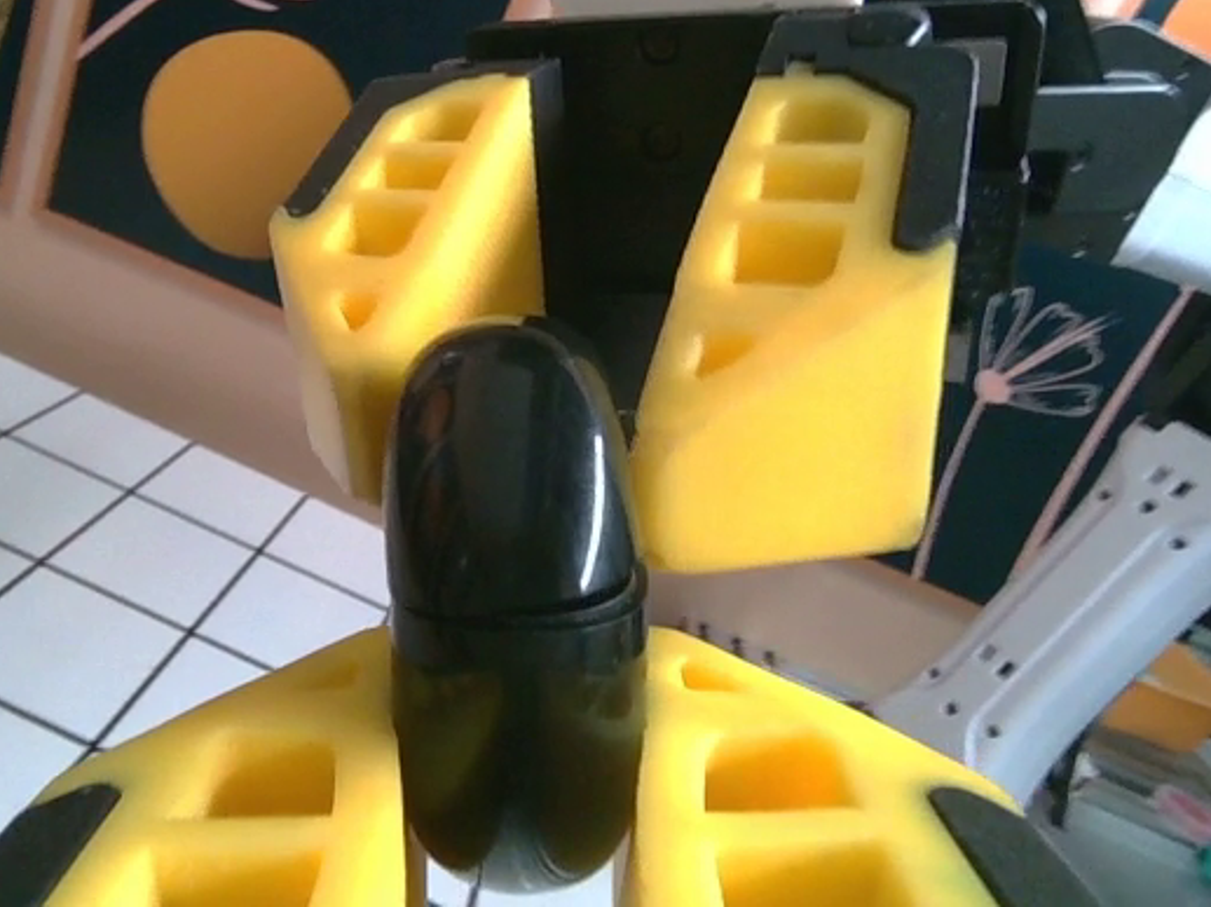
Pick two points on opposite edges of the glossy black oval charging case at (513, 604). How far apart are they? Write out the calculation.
Real size ≈ 1.9 cm
Endpoints: (392, 610), (645, 599)
Size in the image = √((645 − 392)² + (610 − 599)²) = 253 px
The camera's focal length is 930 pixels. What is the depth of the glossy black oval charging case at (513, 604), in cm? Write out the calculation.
Distance = focal length × real size ÷ size in the image = 930 × 1.9 ÷ 253 = 7.0 cm
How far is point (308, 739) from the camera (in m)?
0.070
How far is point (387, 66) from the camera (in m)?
0.695
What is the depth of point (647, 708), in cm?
7.4
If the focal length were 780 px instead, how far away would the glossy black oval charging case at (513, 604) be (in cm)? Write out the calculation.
Distance = focal length × real size ÷ size in the image = 780 × 1.9 ÷ 253 = 5.9 cm
